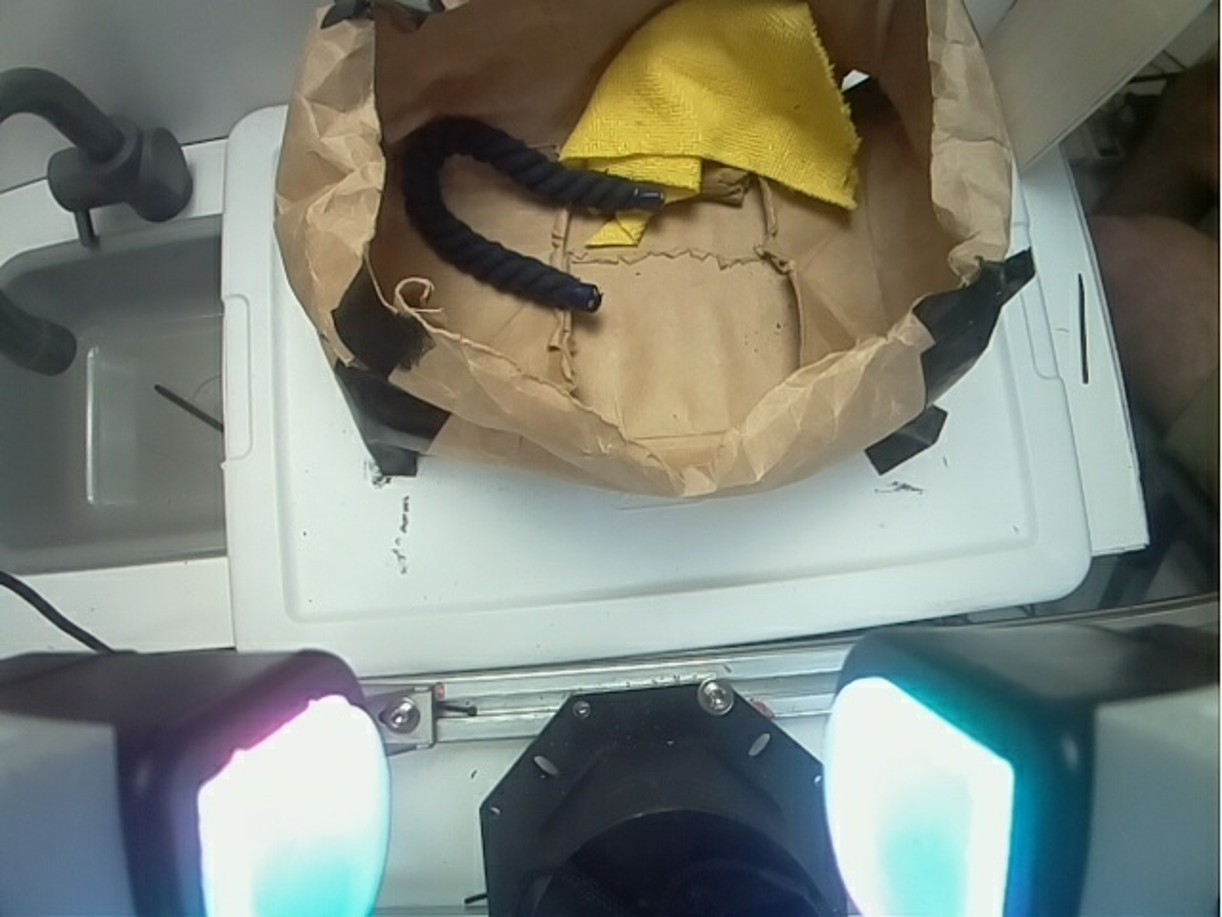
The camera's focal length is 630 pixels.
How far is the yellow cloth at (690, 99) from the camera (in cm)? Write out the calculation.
Physical size ≈ 11.2 cm
Edges: (592, 96), (844, 104)
Size in pixels = sqrt((844 - 592)^2 + (104 - 96)^2) = 252 px
Depth = focal length * physical size / size in pixels = 630 * 11.2 / 252 = 28.0 cm
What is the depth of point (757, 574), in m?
0.292
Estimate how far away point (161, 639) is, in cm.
31.2
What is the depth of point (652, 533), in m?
0.295
